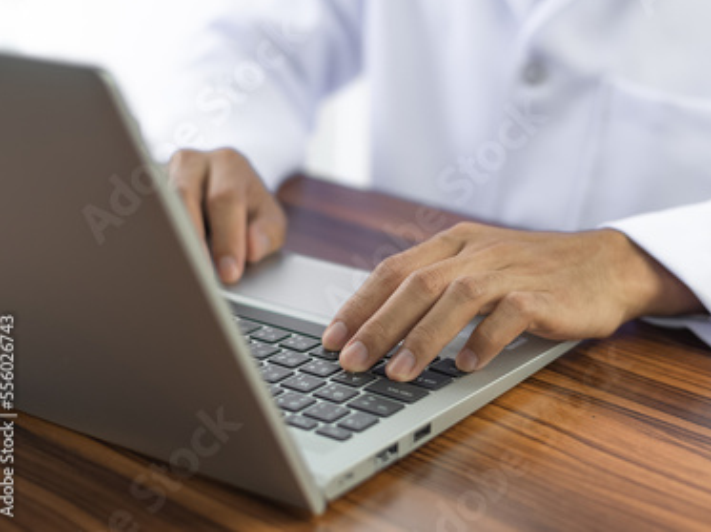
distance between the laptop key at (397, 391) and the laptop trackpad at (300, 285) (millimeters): 188
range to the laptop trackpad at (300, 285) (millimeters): 939
